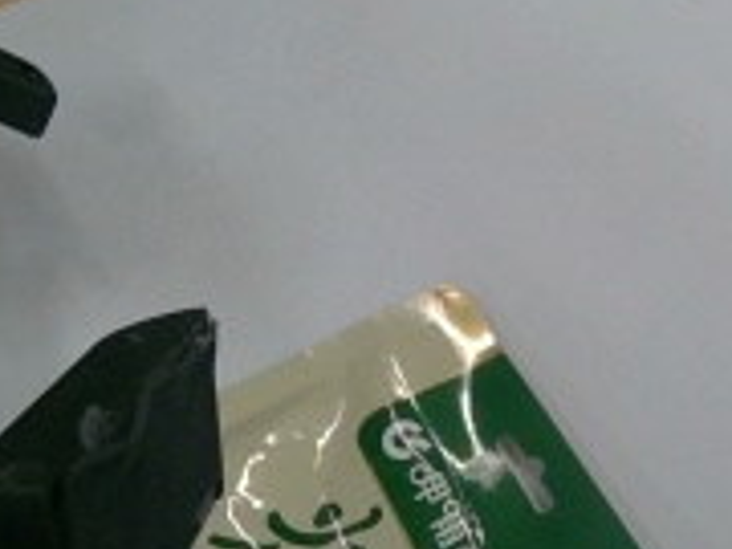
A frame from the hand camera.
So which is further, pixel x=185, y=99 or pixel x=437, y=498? Pixel x=185, y=99.
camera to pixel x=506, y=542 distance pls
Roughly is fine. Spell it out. Twenty-two centimetres.
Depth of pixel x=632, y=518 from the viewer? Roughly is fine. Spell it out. Twenty-three centimetres.
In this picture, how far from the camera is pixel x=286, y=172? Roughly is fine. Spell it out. Thirty-one centimetres.
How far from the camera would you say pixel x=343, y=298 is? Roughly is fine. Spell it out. Twenty-eight centimetres.
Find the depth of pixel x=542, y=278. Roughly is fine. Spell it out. Twenty-seven centimetres.
